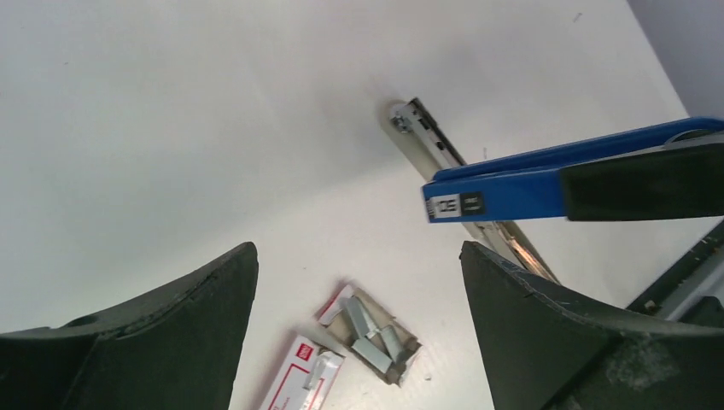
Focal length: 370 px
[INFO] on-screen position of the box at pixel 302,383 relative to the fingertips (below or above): below
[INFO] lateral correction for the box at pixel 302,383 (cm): 4.2 to the left
